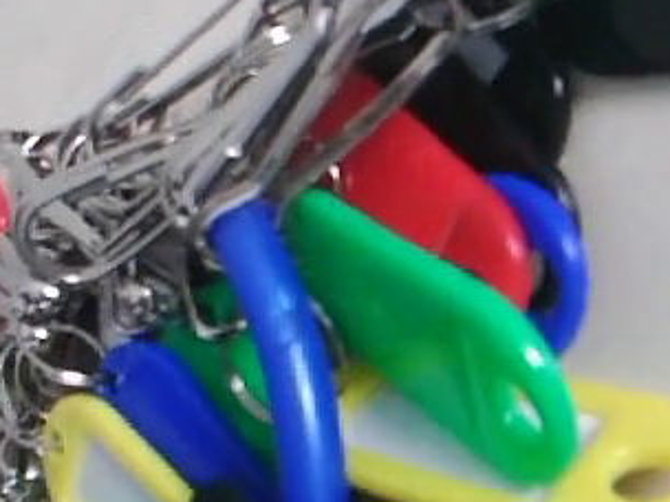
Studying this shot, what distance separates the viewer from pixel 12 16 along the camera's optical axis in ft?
0.649

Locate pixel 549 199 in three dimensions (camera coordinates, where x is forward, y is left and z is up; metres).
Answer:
(0.117, -0.023, 0.005)

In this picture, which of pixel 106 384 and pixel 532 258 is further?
pixel 106 384

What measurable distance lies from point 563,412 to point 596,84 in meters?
0.036

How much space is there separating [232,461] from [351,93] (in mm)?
45

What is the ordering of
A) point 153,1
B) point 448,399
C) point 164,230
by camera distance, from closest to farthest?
point 448,399 → point 164,230 → point 153,1

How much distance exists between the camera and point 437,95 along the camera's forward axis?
127 millimetres

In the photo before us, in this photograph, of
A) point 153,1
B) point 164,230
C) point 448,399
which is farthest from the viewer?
point 153,1

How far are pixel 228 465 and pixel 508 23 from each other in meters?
0.059

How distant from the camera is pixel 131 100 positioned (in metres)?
0.168

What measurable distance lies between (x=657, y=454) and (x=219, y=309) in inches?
2.13

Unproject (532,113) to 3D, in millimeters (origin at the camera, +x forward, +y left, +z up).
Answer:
(121, -22, 15)

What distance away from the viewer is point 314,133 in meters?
0.124

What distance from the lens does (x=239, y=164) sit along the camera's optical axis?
0.392 ft

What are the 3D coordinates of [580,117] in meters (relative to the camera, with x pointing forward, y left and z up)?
(0.119, -0.026, 0.014)

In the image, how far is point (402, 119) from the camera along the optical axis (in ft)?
0.407

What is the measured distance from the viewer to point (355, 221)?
120mm

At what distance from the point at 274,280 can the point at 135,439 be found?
0.125 ft

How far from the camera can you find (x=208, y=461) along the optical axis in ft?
0.419

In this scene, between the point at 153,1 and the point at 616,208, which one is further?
the point at 153,1

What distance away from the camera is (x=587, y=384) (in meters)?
0.115

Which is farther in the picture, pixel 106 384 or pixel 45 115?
pixel 45 115
